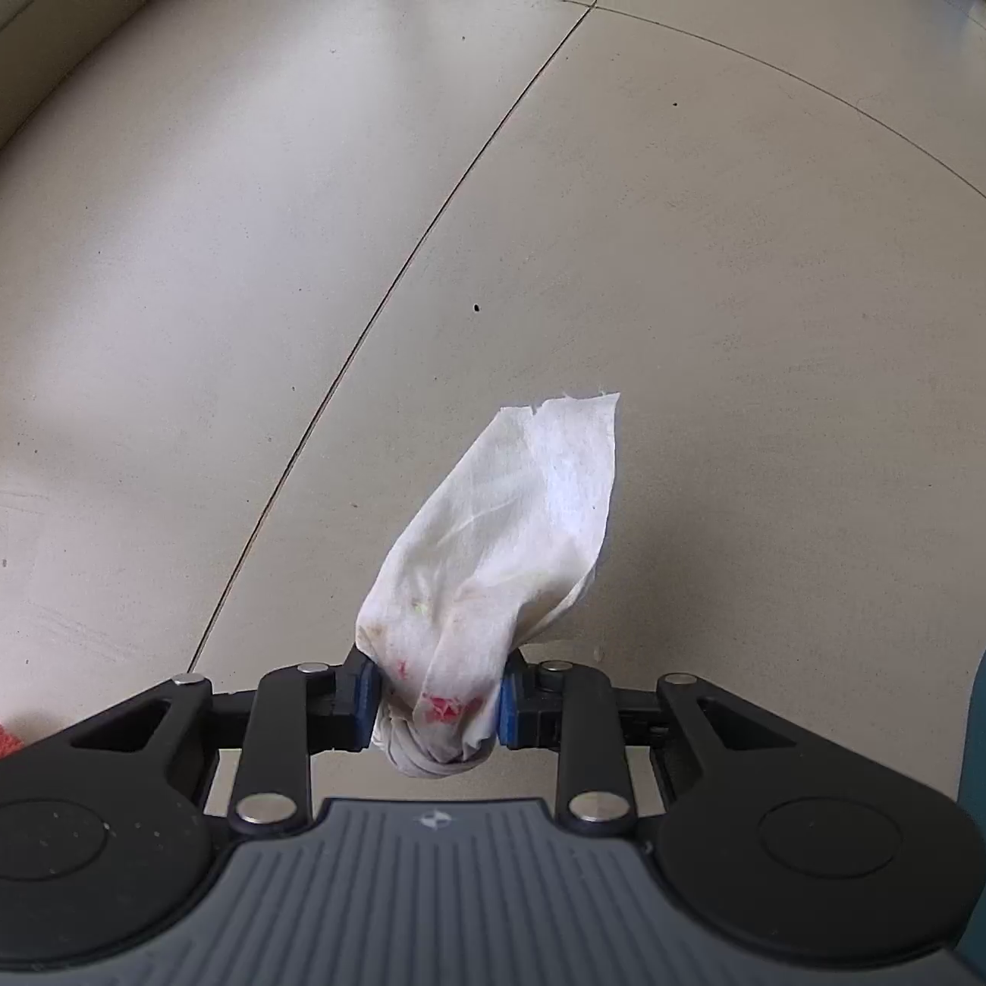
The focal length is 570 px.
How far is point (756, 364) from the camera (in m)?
0.210
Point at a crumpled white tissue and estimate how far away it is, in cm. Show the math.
Position in the image: (500, 547)
Opposite edges: (379, 748), (592, 397)
Span in pixels = √((592 − 379)² + (748 − 397)²) = 411 px
Real span ≈ 9.7 cm
Depth = focal length × real span ÷ span in pixels = 570 × 9.7 ÷ 411 = 13.5 cm
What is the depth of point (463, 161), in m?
0.254
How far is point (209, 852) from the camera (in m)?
0.050
